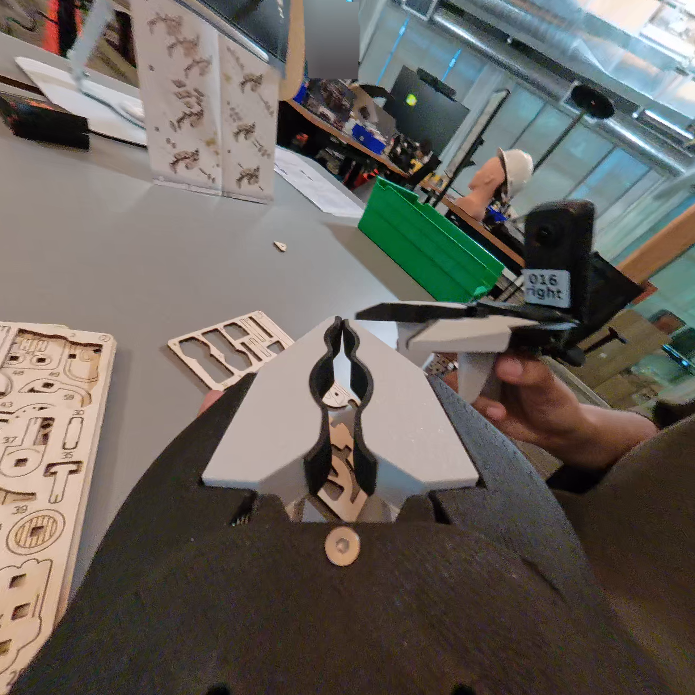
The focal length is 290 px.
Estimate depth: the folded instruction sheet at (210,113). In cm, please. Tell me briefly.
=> About 34.6cm from the camera.
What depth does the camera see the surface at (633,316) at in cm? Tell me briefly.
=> Somewhere near 336.3cm.
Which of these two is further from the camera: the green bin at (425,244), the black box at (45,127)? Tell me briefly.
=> The green bin is the farther one.
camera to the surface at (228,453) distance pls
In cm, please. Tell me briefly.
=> 7.0cm or so.
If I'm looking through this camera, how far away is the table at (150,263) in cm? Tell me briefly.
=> 23.9cm.
